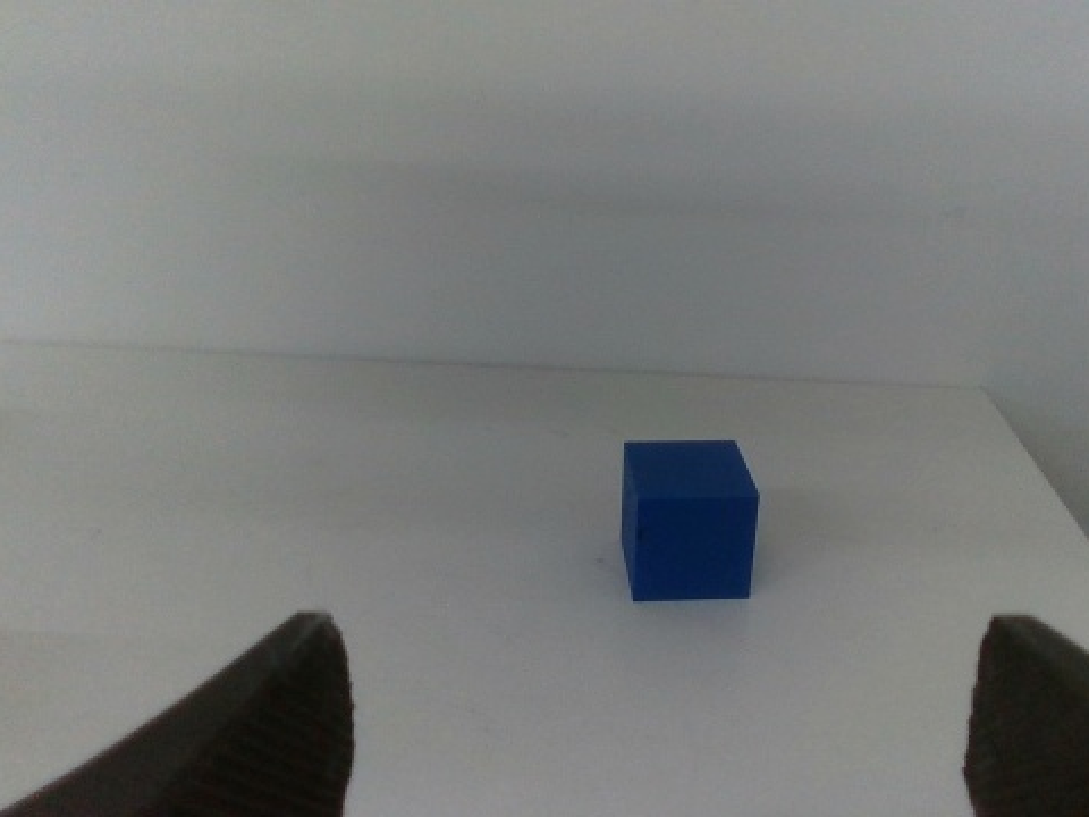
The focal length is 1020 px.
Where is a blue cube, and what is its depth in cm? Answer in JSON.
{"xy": [686, 520], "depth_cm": 41.5}
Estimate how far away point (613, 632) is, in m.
0.414
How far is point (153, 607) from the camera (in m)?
0.421
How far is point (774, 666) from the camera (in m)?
0.397
